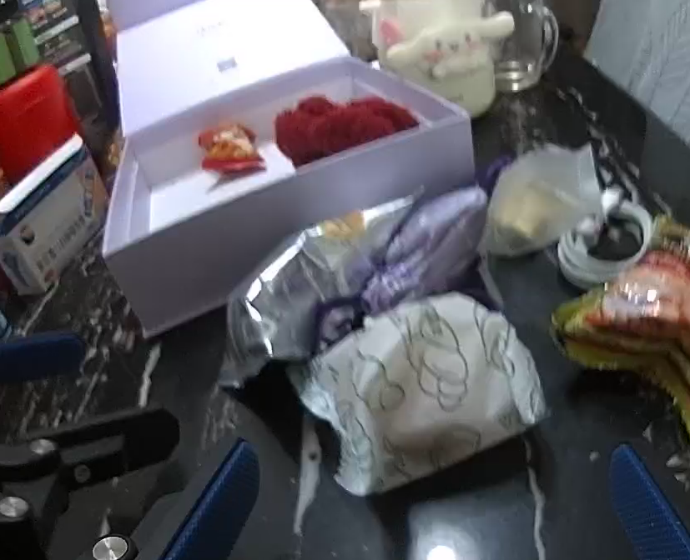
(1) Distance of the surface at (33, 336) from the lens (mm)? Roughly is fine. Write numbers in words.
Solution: One hundred ninety-four millimetres
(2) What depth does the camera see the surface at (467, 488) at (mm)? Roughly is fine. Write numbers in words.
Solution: One hundred sixty-nine millimetres
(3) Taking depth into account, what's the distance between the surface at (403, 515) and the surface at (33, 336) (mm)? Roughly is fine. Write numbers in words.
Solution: One hundred sixty-nine millimetres
